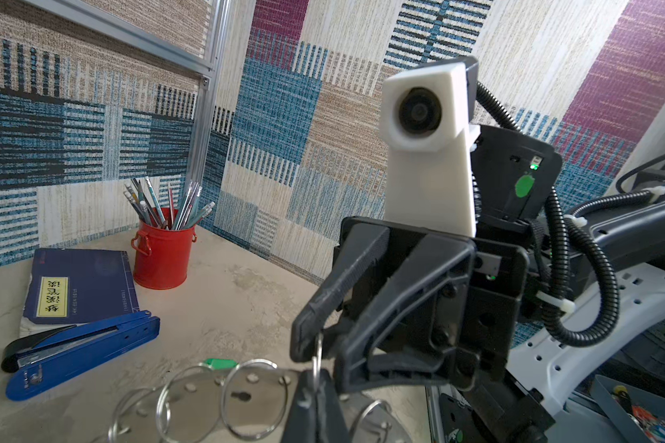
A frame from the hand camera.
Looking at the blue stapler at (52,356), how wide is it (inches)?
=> Around 2.3 inches.
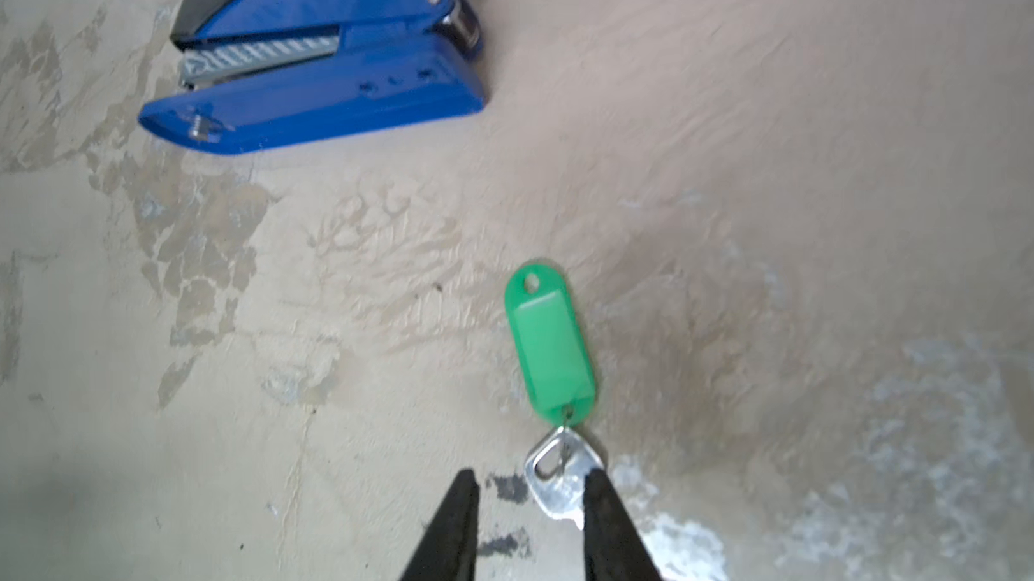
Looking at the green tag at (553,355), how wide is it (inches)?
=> Around 0.8 inches.
